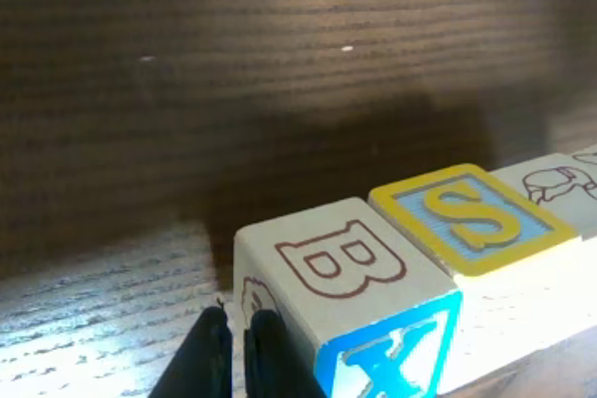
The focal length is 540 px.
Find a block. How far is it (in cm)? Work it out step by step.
Pixel: (327, 267)
Endpoints: (263, 221), (436, 387)
Apparent size = sqrt((436 - 263)^2 + (387 - 221)^2) = 240 px
True size: about 4.3 cm
Depth = focal length * true size / apparent size = 540 * 4.3 / 240 = 9.7 cm
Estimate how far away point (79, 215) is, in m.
0.109
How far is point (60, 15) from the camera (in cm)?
10.2
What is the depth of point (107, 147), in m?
0.110
